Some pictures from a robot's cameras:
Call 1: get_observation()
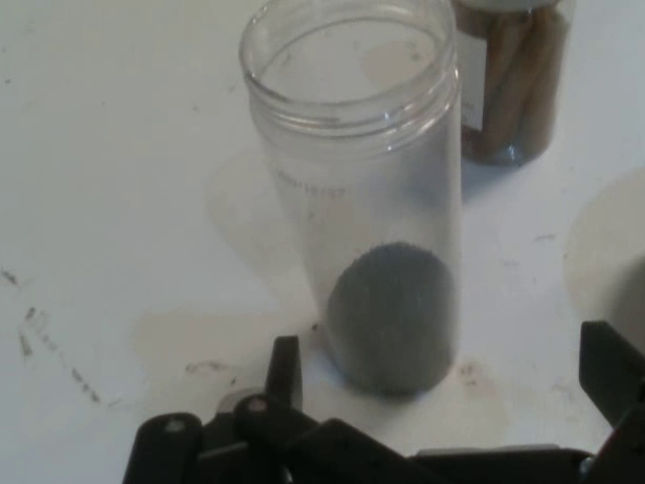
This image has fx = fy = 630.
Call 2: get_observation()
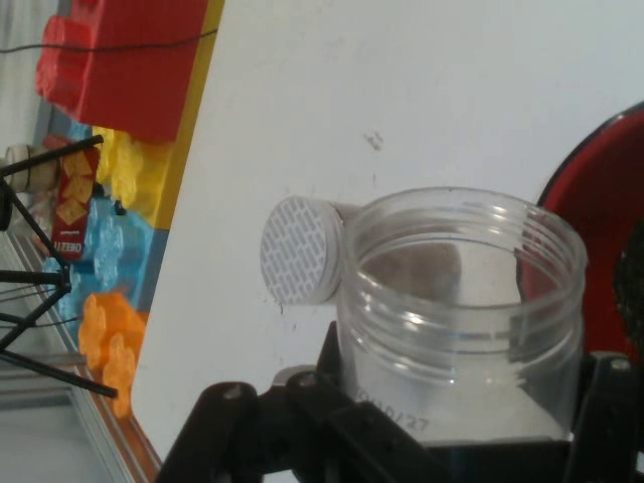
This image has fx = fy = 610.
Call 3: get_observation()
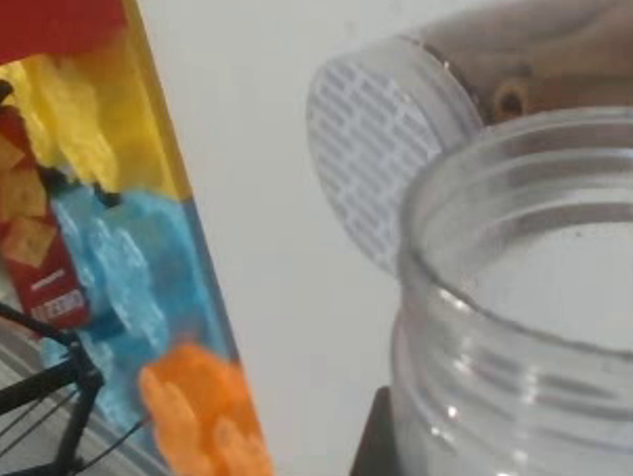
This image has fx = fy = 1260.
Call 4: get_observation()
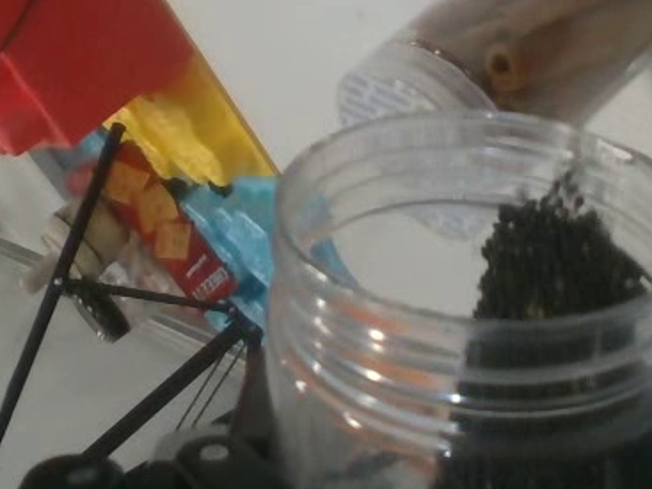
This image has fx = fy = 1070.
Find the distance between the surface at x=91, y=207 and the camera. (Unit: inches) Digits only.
43.8
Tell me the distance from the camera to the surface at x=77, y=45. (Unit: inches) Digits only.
35.4
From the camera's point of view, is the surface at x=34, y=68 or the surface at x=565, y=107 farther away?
surface at x=34, y=68
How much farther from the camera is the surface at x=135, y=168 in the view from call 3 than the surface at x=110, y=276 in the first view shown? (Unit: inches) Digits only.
24.8
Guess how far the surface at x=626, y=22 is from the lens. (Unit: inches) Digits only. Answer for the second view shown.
13.0
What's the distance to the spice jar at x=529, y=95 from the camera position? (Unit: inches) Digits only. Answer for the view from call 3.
12.6
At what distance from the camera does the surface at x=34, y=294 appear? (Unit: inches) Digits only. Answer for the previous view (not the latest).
44.6
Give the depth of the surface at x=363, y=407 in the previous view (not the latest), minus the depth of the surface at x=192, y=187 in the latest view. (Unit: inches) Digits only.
-20.3
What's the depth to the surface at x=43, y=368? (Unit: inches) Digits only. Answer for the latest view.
74.6
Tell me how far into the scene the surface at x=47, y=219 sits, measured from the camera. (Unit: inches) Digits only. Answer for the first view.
15.7
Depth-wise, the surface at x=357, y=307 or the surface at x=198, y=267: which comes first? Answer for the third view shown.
surface at x=357, y=307
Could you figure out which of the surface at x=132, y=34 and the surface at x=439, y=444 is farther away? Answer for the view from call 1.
surface at x=132, y=34
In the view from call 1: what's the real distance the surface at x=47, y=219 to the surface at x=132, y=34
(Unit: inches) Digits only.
7.4
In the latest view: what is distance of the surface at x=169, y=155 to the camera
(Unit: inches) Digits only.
42.9
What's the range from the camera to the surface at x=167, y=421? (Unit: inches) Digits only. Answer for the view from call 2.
27.4
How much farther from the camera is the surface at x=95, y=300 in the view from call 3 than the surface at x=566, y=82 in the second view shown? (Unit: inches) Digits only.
31.1
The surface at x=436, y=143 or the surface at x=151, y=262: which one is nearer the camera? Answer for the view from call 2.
surface at x=436, y=143
